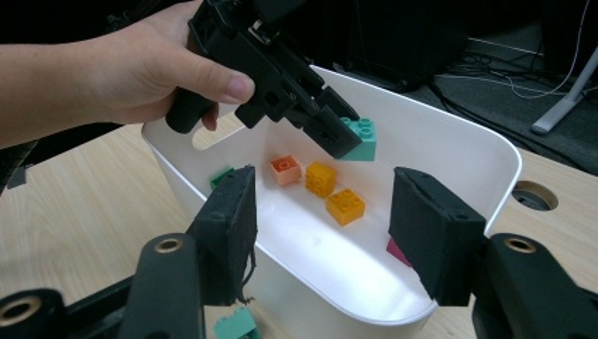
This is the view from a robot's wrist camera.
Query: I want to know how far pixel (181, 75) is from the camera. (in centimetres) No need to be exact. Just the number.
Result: 17
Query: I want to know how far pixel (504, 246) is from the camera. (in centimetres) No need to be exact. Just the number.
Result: 6
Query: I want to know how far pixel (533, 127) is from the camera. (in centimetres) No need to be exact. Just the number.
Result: 144
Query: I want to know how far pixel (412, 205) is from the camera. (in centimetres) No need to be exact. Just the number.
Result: 8
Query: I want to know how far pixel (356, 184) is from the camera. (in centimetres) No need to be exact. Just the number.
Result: 36
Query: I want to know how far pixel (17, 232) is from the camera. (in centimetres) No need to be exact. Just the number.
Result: 37
